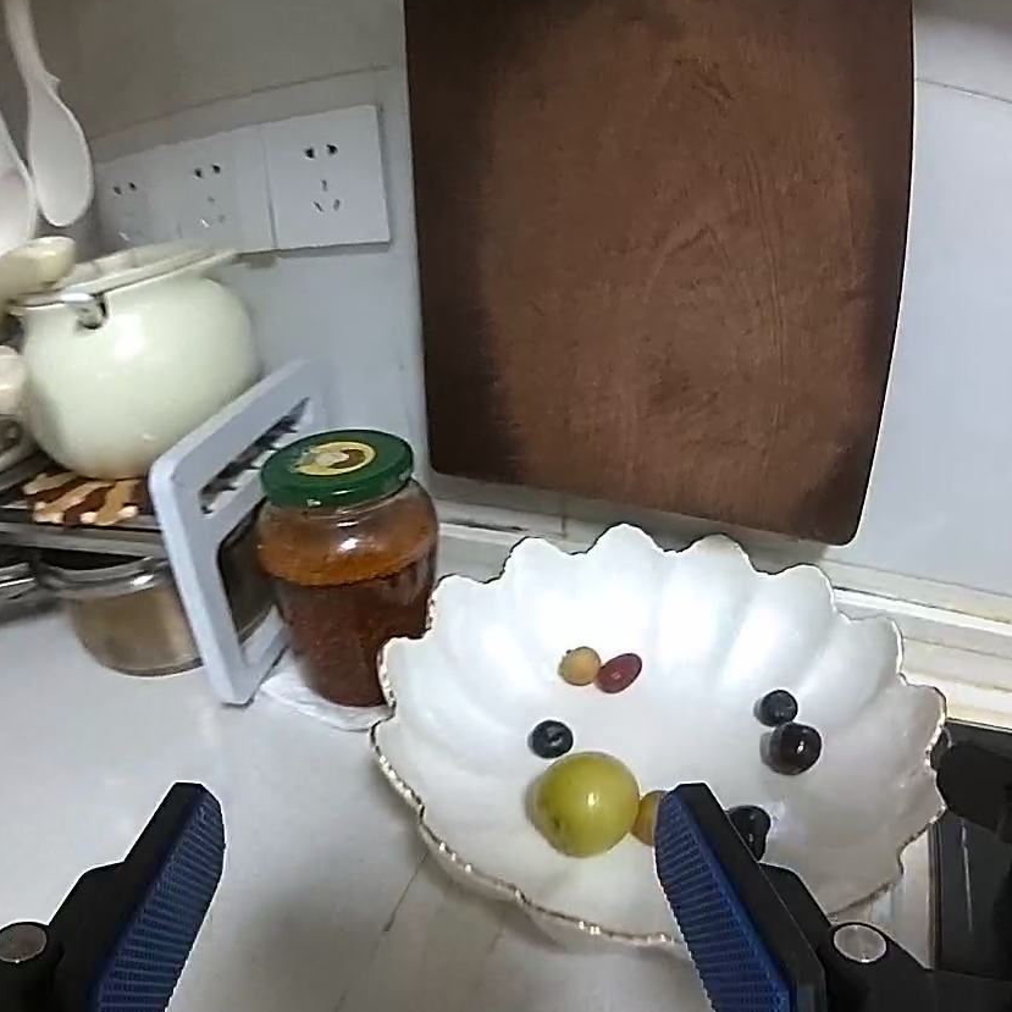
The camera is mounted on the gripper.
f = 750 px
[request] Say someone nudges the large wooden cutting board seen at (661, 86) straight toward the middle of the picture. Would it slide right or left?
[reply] left
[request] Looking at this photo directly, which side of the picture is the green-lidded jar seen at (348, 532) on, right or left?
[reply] left
